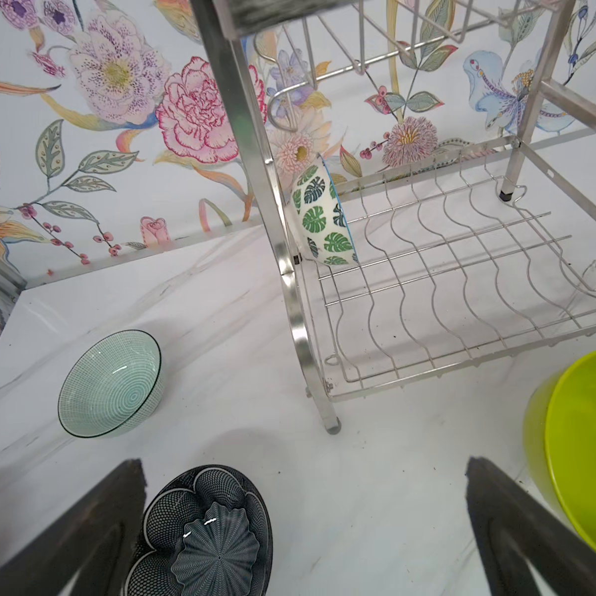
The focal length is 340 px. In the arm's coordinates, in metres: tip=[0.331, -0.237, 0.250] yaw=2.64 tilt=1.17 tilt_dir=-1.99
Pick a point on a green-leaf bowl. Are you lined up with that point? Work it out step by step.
Green-leaf bowl: at (322, 217)
Spot straight below the gripper: (359, 552)
Gap right in the image: about 0.000 m
Gap up in the image: about 0.236 m
Image right, in the arm's axes = (cos(yaw), sin(yaw)) = (cos(2.64), sin(2.64)) = (-0.877, 0.481)
Image up, in the arm's axes = (-sin(yaw), cos(yaw)) = (-0.481, -0.877)
Move = gap right * image right + gap up * image up = 0.000 * (-0.877, 0.481) + 0.236 * (-0.481, -0.877) = (-0.114, -0.207) m
New position = tip + move = (0.331, -0.237) + (-0.114, -0.207) = (0.217, -0.444) m
Length of the move = sqrt((-0.114)^2 + (-0.207)^2) = 0.236 m
Lined up (within 0.02 m)? 0.236 >= 0.02, so no
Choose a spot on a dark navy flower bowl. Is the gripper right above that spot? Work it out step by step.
Dark navy flower bowl: at (205, 537)
Spot straight below the gripper: (359, 552)
Gap right in the image: about -0.131 m
Gap up in the image: about 0.012 m
Image right, in the arm's axes = (cos(yaw), sin(yaw)) = (cos(2.64), sin(2.64)) = (-0.877, 0.481)
Image up, in the arm's axes = (-sin(yaw), cos(yaw)) = (-0.481, -0.877)
Move = gap right * image right + gap up * image up = -0.131 * (-0.877, 0.481) + 0.012 * (-0.481, -0.877) = (0.109, -0.074) m
New position = tip + move = (0.331, -0.237) + (0.109, -0.074) = (0.440, -0.311) m
Length of the move = sqrt(0.109^2 + (-0.074)^2) = 0.132 m
Lined up (within 0.02 m)? 0.132 >= 0.02, so no
